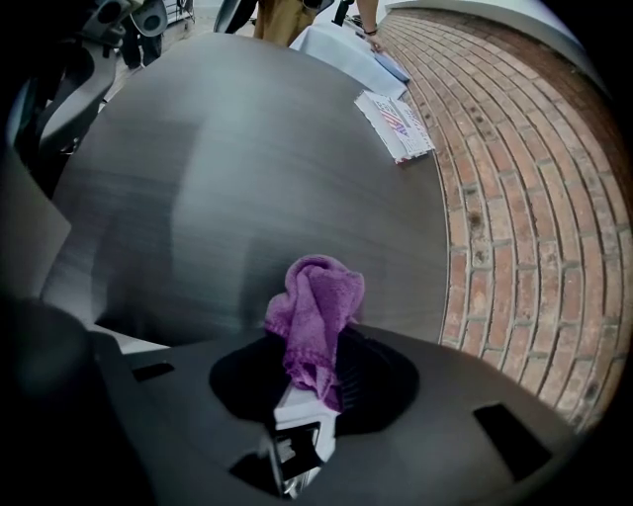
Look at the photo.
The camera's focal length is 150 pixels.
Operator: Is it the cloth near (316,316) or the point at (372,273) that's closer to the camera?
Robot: Checking the cloth near (316,316) against the point at (372,273), the one with less depth is the cloth near (316,316).
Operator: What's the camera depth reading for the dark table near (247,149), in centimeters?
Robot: The distance from the camera to the dark table near (247,149) is 14.5 cm.
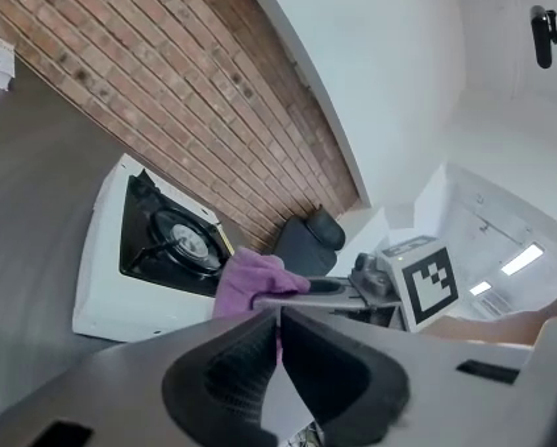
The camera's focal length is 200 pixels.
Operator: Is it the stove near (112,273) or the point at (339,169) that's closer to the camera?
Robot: Checking the stove near (112,273) against the point at (339,169), the one with less depth is the stove near (112,273).
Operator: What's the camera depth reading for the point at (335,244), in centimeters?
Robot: The distance from the camera to the point at (335,244) is 123.6 cm.
